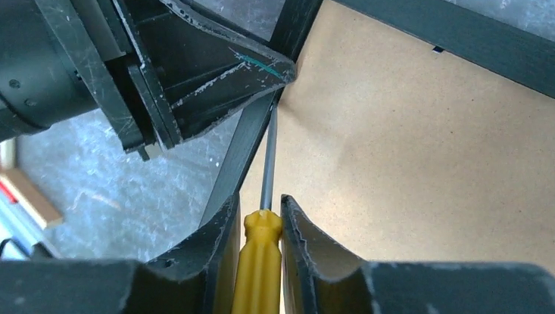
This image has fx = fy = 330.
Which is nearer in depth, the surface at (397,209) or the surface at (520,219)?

The surface at (520,219).

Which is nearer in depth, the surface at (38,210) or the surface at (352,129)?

The surface at (352,129).

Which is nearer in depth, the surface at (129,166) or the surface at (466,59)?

The surface at (466,59).

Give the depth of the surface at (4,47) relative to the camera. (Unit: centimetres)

11.9 centimetres.

